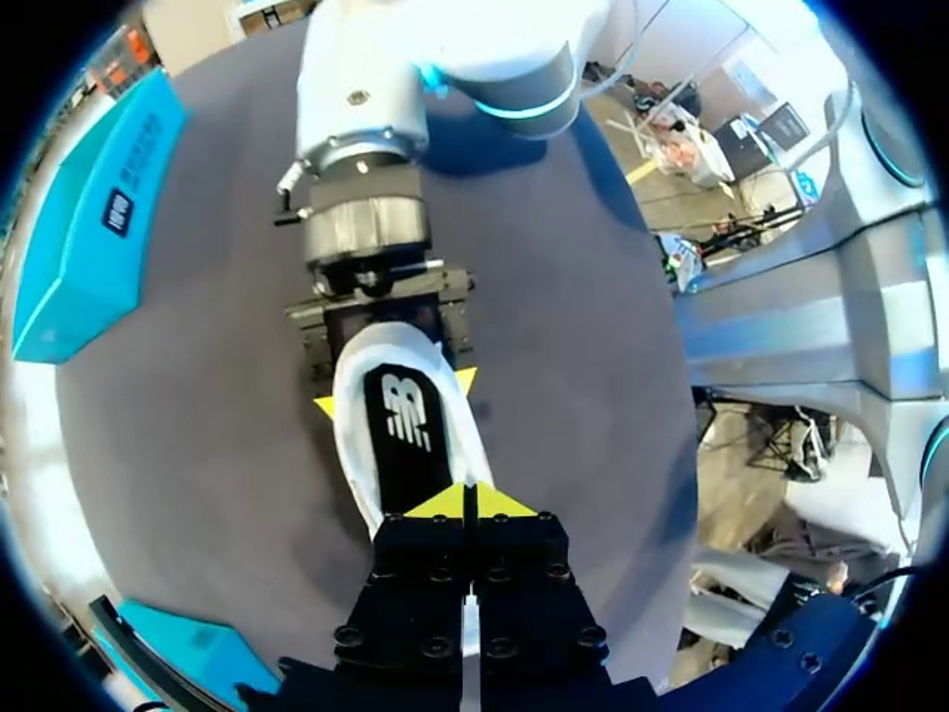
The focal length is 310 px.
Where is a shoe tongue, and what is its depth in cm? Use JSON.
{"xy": [404, 404], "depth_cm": 22.3}
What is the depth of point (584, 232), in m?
0.31
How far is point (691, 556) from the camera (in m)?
0.32
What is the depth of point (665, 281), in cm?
33.3
